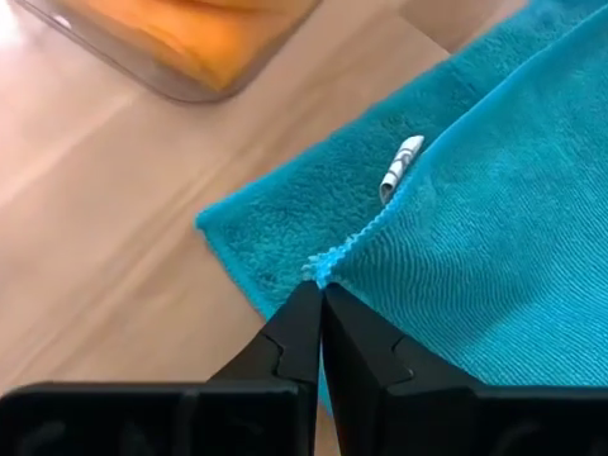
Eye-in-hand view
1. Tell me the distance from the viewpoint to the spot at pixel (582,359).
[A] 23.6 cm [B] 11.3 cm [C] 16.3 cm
[C]
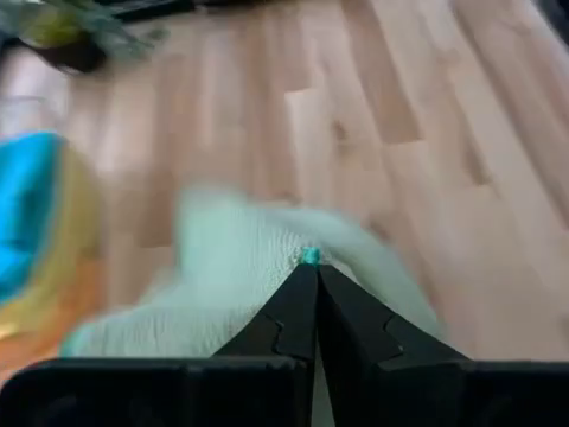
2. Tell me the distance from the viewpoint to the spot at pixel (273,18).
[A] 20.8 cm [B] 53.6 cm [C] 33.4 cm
[B]
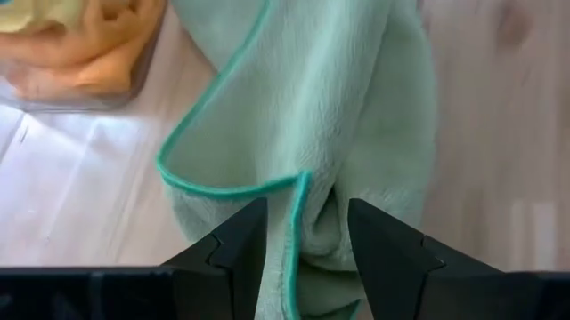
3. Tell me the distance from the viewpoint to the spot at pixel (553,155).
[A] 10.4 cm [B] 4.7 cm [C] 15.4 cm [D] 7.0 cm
[C]
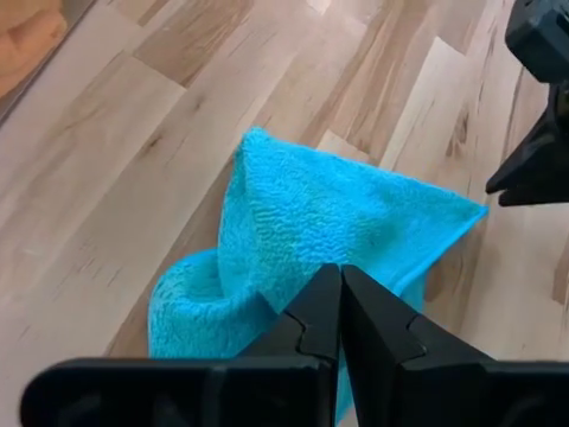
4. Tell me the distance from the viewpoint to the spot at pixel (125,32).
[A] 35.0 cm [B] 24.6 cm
[B]
